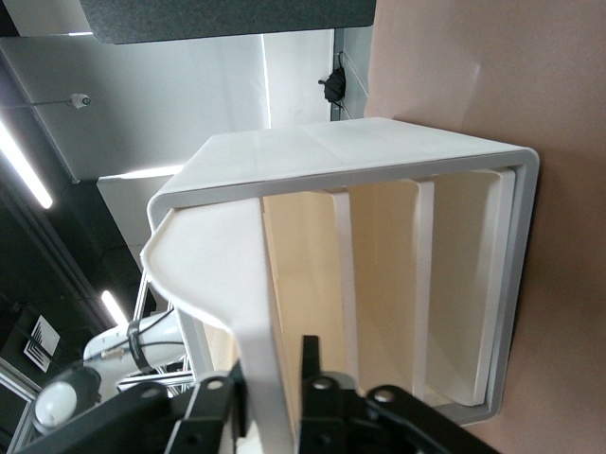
I'd like to know which is nearer the camera: the lip at <238, 285> or point <334, 397>. Tell me briefly. Closer: point <334, 397>
Let me know the depth of point <536, 250>. Tell me briefly. The depth is 297 millimeters.
Which is at a greater distance from the camera, point <439, 17> or point <200, 196>? Tell me briefly. Point <439, 17> is the farther one.
For this image, determine the depth of point <105, 423>. Tell me briefly. 97 millimeters.
